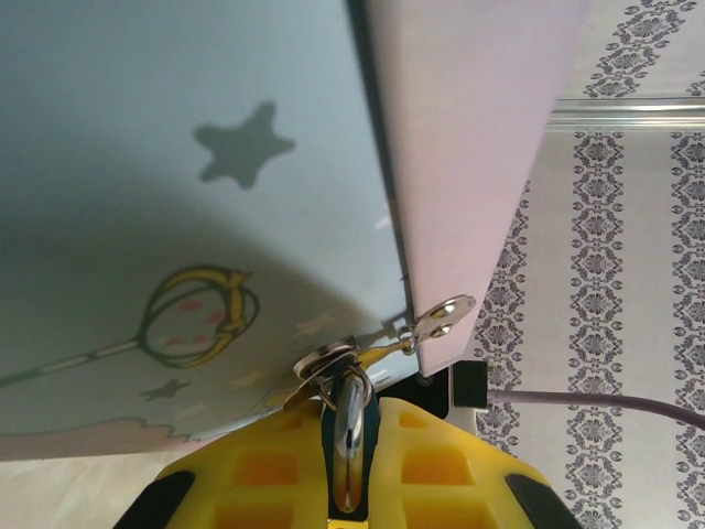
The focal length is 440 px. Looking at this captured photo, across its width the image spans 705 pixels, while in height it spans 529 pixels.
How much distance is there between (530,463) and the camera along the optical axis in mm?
611

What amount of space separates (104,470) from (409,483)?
6.01 inches

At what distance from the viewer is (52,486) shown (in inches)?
5.68

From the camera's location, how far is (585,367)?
62.0 centimetres

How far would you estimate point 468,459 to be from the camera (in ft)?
0.226

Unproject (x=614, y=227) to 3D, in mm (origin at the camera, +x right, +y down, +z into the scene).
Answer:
(406, -61, 648)

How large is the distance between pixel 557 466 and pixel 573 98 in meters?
0.549

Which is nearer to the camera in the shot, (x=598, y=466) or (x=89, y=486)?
(x=89, y=486)

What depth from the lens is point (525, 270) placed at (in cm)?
66.5

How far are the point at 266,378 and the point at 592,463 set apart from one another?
67.5 cm

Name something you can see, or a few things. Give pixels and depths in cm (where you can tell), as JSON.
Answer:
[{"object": "tin box", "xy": [199, 220], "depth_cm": 3.9}, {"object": "padlock", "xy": [350, 435], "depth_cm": 6.3}, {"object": "key ring", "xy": [367, 386]}]

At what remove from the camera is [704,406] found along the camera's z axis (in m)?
0.578

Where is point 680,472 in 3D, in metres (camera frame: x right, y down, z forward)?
(0.446, 0.271, 0.570)

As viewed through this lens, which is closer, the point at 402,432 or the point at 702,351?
the point at 402,432

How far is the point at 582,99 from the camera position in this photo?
0.663m

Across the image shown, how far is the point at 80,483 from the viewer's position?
0.510 feet

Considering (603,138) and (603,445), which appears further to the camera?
(603,138)

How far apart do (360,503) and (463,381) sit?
0.148 m
